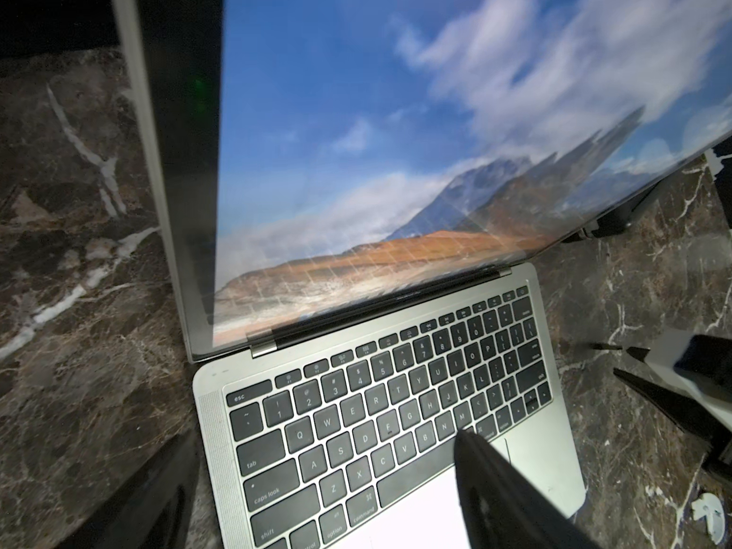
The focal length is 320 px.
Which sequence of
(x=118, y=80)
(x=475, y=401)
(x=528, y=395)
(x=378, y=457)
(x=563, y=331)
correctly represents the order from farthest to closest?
(x=563, y=331), (x=528, y=395), (x=475, y=401), (x=378, y=457), (x=118, y=80)

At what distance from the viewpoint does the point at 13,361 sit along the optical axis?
12.8 centimetres

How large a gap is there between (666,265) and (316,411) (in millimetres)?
524

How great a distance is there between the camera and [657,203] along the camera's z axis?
1.624ft

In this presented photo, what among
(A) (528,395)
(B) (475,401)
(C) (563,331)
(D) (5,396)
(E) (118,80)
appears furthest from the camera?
(C) (563,331)

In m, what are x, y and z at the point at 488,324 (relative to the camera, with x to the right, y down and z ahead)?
(0.100, 0.039, 0.284)

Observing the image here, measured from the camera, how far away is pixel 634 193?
25.2 cm

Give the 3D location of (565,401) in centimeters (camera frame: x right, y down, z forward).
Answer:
(19.2, 11.6, 34.3)

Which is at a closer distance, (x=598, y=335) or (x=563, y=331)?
(x=563, y=331)

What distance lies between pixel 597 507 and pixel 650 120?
363 millimetres

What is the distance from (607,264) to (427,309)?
0.925 ft

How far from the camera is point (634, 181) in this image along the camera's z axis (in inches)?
8.69

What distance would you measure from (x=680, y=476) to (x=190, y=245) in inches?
23.80

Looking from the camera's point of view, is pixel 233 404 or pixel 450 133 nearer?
pixel 450 133

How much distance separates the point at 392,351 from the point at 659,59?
18.1 centimetres

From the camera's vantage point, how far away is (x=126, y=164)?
15.8 centimetres

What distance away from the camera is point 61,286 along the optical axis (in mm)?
139

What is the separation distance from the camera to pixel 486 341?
281 mm

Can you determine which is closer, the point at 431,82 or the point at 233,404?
the point at 431,82

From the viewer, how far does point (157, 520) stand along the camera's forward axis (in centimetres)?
6.6

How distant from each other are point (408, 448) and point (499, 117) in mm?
208

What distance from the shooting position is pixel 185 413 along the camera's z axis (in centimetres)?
16.5

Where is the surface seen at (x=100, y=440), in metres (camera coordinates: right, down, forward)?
(-0.131, 0.077, 0.143)
